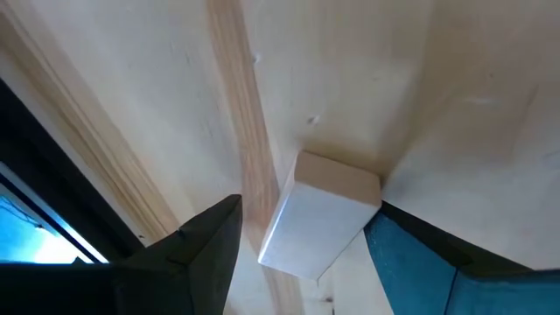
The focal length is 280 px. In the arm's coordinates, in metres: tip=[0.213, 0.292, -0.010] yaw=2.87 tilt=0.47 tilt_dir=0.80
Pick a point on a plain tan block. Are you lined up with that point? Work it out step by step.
Plain tan block: at (325, 206)
Spot straight below the gripper: (308, 209)
Offset right in the picture ≈ 0.007 m
Offset up in the picture ≈ 0.020 m
Picture right, in the arm's axes = (cos(yaw), sin(yaw)) = (cos(2.87), sin(2.87)) = (-0.963, 0.268)
Picture up, in the arm's axes = (-sin(yaw), cos(yaw)) = (-0.268, -0.963)
Move = offset right · picture right + offset up · picture up = 0.007 · (-0.963, 0.268) + 0.020 · (-0.268, -0.963) = (-0.012, -0.017) m
Goal = tip + move = (0.213, 0.292) + (-0.012, -0.017) = (0.201, 0.275) m
Length of the move = √((-0.012)² + (-0.017)²) = 0.021 m
Lined up (within 0.02 m)? 0.021 ≥ 0.02, so no
